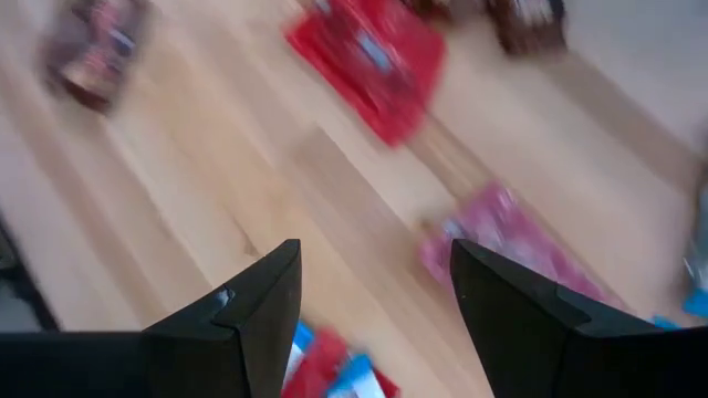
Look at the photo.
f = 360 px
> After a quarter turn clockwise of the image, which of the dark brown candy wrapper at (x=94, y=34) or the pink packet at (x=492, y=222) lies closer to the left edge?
The pink packet.
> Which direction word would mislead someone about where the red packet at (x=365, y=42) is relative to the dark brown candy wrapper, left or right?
Left.
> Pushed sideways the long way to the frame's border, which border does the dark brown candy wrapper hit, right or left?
Right.
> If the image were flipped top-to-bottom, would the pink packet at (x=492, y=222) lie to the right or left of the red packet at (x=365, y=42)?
Right.
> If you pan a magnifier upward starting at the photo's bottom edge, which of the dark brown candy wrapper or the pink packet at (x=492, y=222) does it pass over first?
The pink packet.
